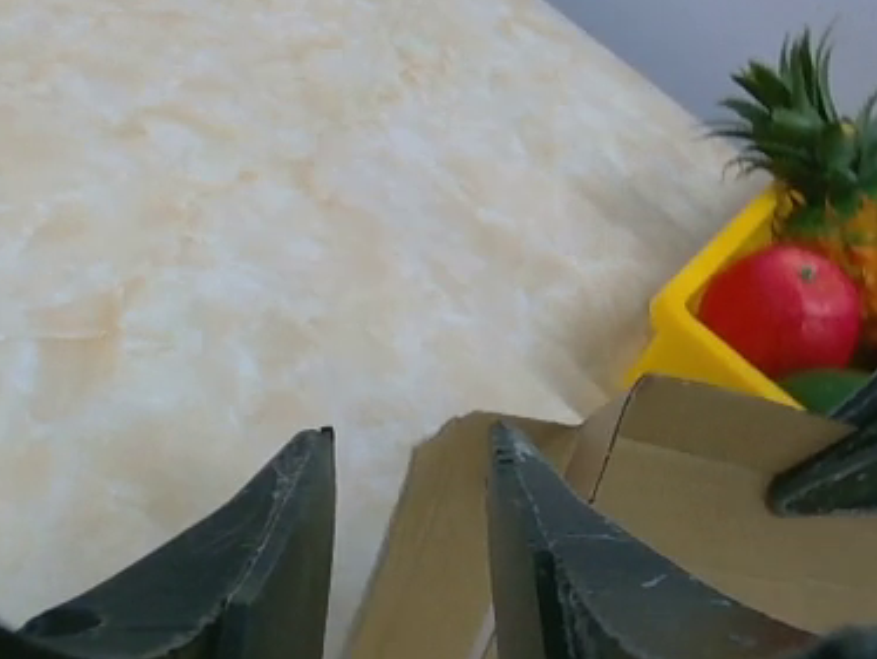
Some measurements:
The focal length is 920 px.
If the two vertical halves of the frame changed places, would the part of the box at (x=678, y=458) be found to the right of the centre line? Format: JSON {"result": "no"}
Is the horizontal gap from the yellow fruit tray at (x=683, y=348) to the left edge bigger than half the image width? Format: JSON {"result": "yes"}
